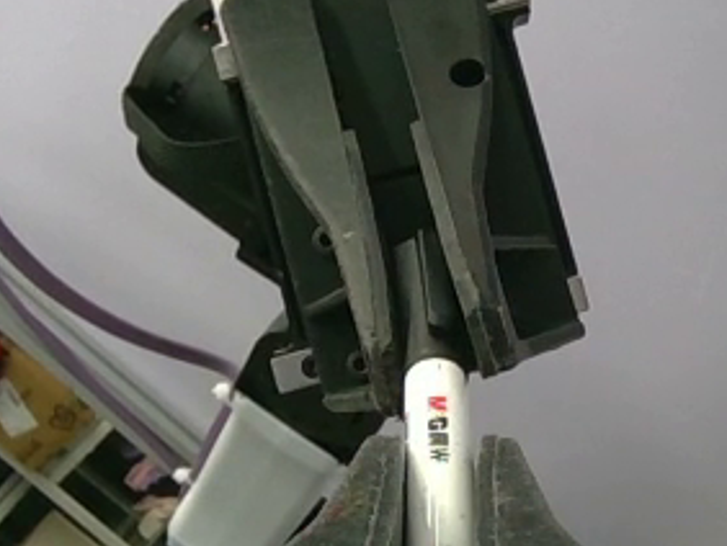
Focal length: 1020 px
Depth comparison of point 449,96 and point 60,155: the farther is point 60,155.
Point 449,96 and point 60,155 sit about 567mm from each other.
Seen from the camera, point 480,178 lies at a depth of 197mm.
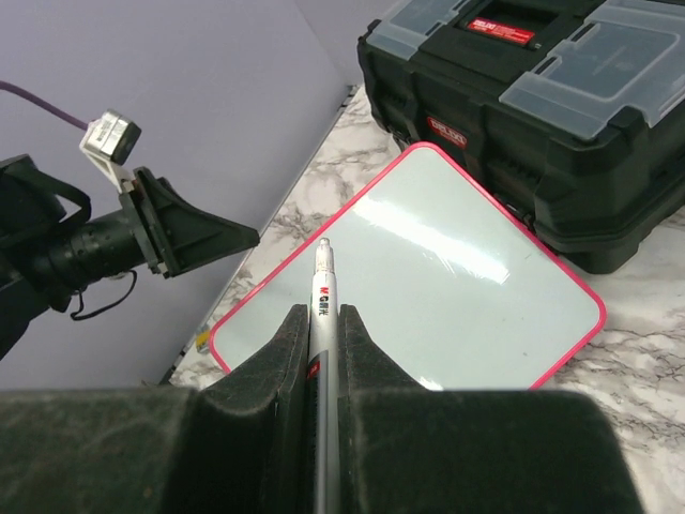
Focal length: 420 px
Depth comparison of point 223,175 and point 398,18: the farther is point 223,175.
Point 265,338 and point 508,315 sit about 263mm from each other.
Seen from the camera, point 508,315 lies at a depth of 437mm.
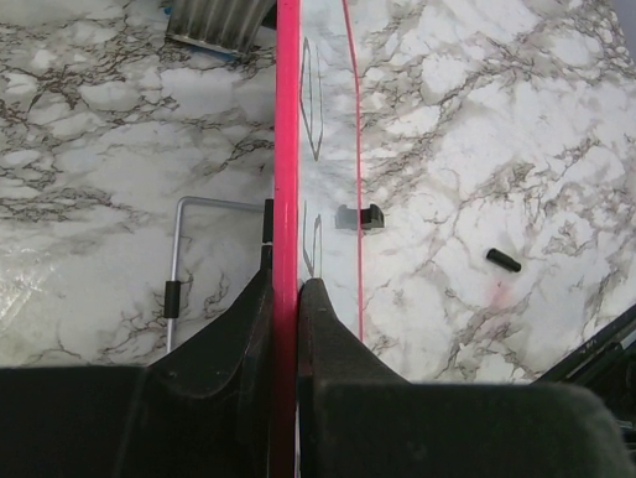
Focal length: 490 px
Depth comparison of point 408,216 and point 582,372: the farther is point 582,372.
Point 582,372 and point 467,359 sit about 175mm from each other.
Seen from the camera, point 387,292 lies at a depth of 432mm.
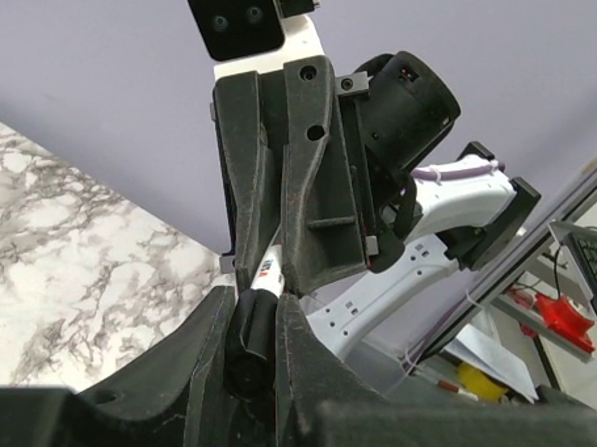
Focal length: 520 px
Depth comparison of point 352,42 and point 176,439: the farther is point 352,42.
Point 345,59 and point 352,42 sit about 25mm from each other.
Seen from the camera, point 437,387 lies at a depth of 951mm.
